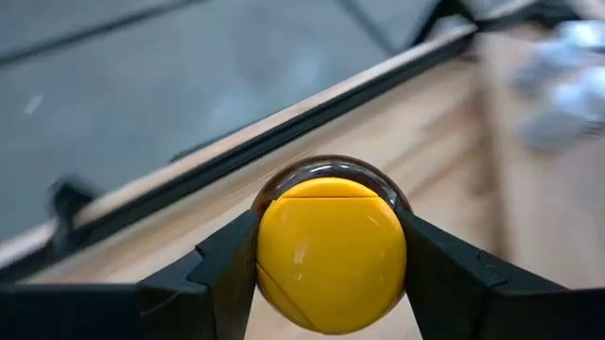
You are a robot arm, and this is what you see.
Say the depth of the surface at <90, 58>. (Unit: millimetres) -> About 1451 millimetres
Find the distance between the surface at <401, 296> and the camera. (Unit: millimetres) -> About 91 millimetres
What depth does the camera see the surface at <325, 269> at? (Unit: millimetres) -> About 87 millimetres
Report the depth value at the surface at <460, 244>. (Unit: millimetres) -> About 79 millimetres
What is the depth value of the surface at <353, 326>? (Unit: millimetres) -> About 87 millimetres
